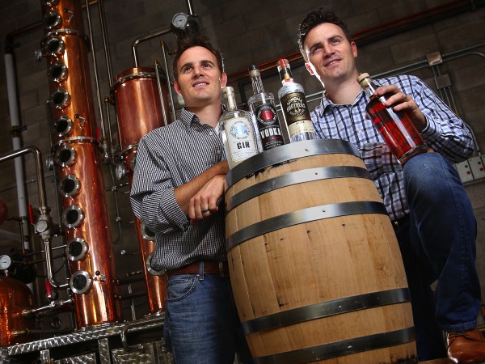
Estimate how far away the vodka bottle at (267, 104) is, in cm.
137.4
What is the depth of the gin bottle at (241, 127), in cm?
134.9
